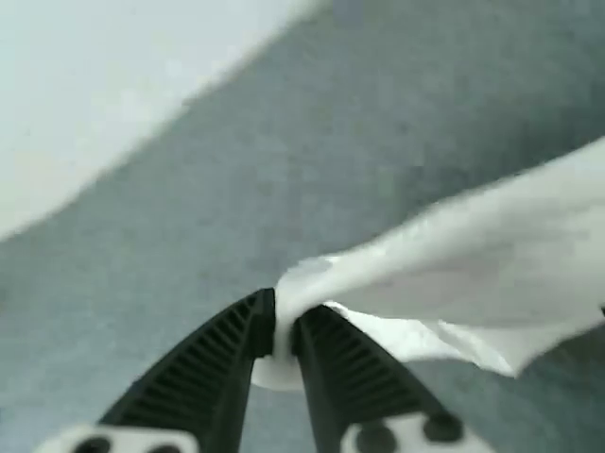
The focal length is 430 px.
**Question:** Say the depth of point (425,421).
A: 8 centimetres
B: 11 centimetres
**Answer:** A

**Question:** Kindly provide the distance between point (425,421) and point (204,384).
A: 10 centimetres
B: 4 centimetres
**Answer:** B

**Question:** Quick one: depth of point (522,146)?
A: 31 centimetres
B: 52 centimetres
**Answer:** A

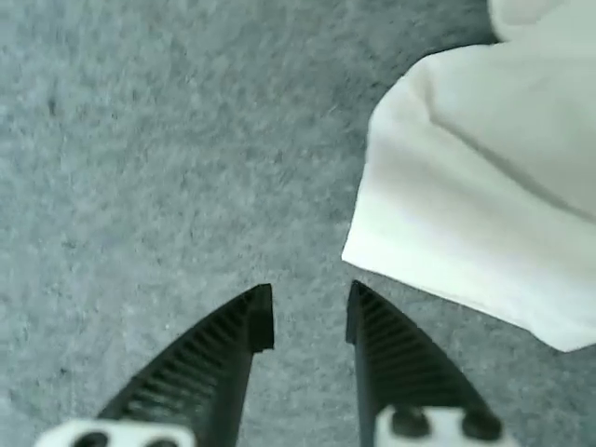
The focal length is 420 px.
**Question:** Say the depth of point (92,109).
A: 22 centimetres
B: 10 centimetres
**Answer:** A

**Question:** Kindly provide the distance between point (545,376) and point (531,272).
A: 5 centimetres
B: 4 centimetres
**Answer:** A

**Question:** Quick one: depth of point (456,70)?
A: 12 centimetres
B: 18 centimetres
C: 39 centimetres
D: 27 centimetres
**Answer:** B

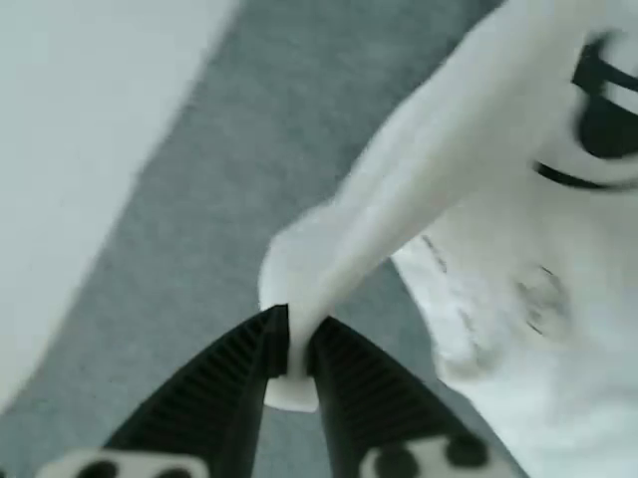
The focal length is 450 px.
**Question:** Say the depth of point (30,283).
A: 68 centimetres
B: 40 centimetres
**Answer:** B

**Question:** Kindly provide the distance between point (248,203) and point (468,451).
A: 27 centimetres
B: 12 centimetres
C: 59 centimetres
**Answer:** A

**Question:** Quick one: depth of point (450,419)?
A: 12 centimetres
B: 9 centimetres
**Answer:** B

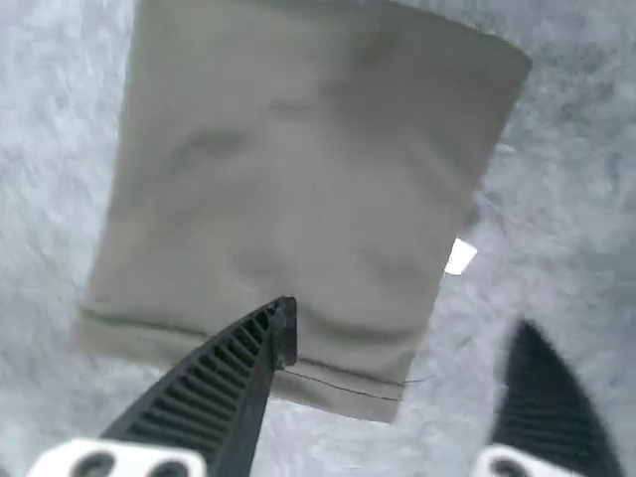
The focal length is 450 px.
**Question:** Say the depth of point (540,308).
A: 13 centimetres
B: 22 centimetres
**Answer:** B

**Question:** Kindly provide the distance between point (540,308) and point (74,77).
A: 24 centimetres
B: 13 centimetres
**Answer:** A

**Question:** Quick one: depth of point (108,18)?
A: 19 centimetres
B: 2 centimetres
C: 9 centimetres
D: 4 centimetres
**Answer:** A

